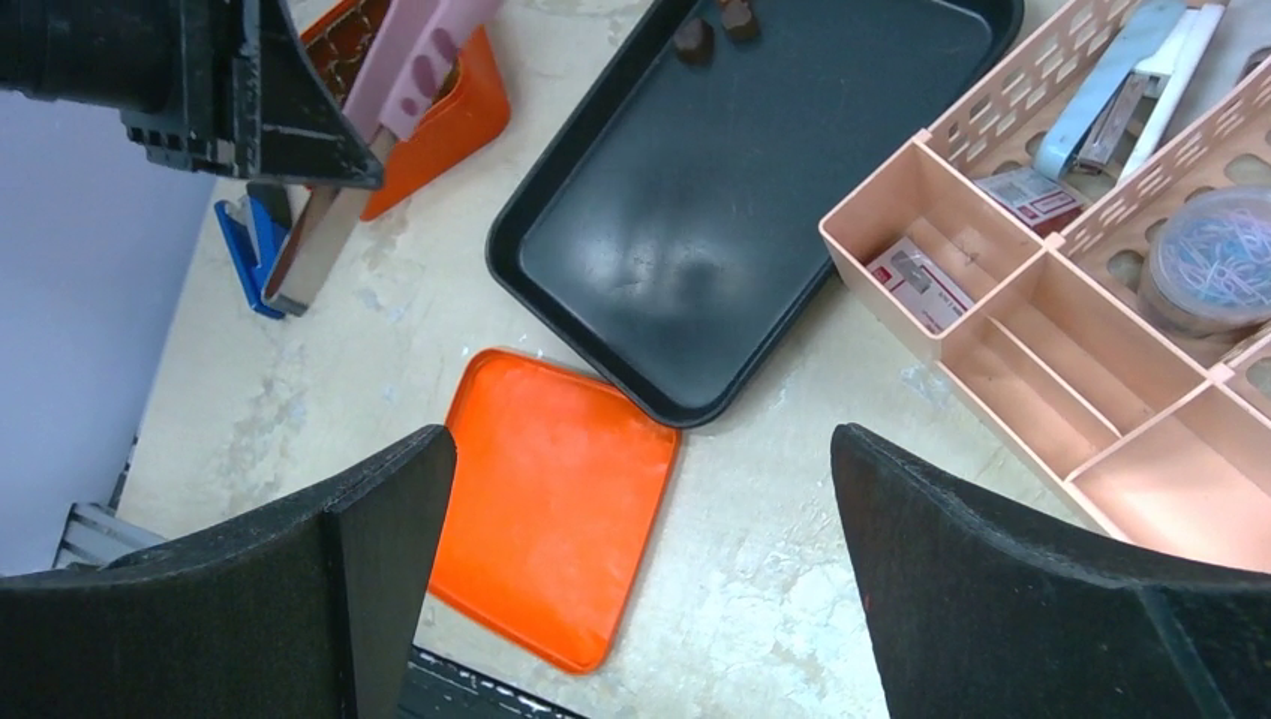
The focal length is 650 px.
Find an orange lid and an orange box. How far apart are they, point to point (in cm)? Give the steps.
Orange lid: at (567, 456), depth ≈ 46.0 cm
Orange box: at (465, 120), depth ≈ 52.7 cm
Offset across the image ≈ 27.9 cm
Depth offset = 52.7 − 46.0 = 6.7 cm
Total distance = √(offset across the image² + depth offset²) = √(27.9² + 6.7²) = 28.7 cm
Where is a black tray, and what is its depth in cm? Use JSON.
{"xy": [655, 247], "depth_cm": 46.8}
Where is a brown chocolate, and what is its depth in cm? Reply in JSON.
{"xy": [694, 36], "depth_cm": 47.5}
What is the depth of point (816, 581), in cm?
37.8
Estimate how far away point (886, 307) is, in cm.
33.9
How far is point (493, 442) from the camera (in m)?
0.49
